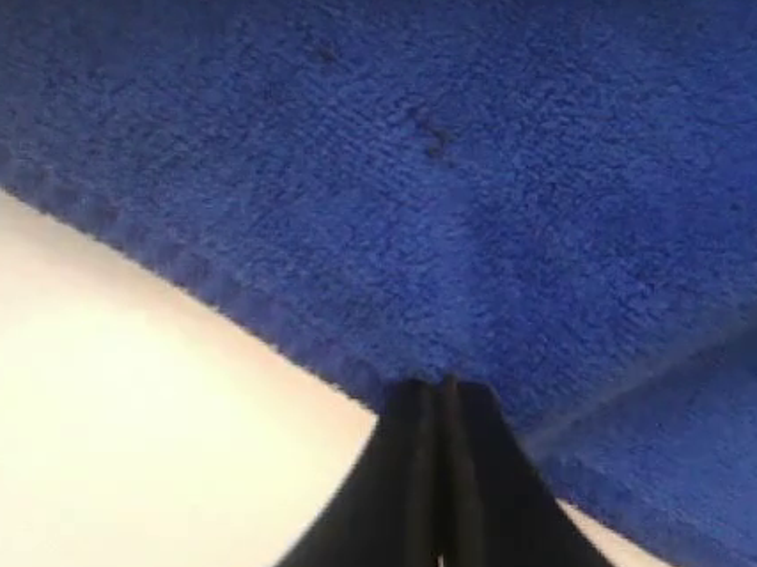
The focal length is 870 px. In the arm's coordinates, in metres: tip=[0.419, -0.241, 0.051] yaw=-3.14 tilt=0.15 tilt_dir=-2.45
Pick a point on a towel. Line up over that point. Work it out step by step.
Towel: pixel (484, 96)
Where the gripper would land: (424, 394)
Gap right in the picture ~ 0.009 m
Gap up in the picture ~ 0.045 m
Picture right, in the arm's axes = (cos(yaw), sin(yaw)) = (cos(-3.14), sin(-3.14)) = (-1.000, -0.002)
Picture up, in the arm's axes = (-sin(yaw), cos(yaw)) = (0.002, -1.000)
Move = gap right * picture right + gap up * picture up = 0.009 * (-1.000, -0.002) + 0.045 * (0.002, -1.000) = (-0.009, -0.045) m
New position = tip + move = (0.419, -0.241) + (-0.009, -0.045) = (0.410, -0.286) m
Distance to move = sqrt((-0.009)**2 + (-0.045)**2) = 0.046 m
Lined up before the move (within 0.02 m)? 0.046 >= 0.02, so no
